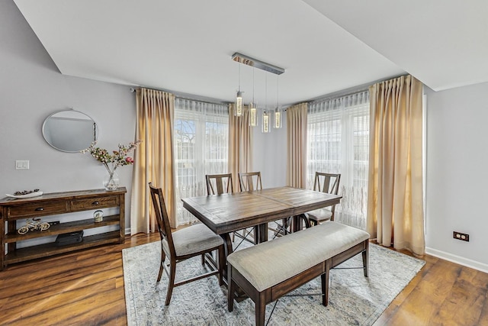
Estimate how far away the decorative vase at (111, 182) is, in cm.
298.6
